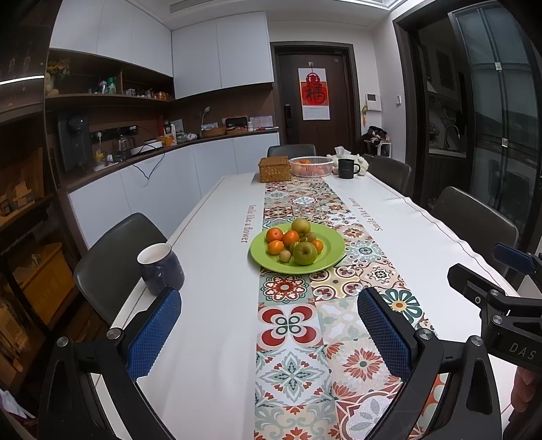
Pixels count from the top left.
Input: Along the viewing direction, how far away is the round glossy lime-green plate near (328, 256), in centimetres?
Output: 45.0 centimetres.
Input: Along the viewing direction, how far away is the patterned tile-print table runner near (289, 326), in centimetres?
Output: 31.0 centimetres.
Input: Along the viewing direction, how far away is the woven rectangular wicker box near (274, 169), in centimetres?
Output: 106.4 centimetres.
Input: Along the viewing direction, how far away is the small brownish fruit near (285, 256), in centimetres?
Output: 45.1 centimetres.
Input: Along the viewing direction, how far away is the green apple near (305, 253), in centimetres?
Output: 42.4 centimetres.
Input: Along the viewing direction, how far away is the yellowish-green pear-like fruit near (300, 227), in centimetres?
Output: 53.0 centimetres.
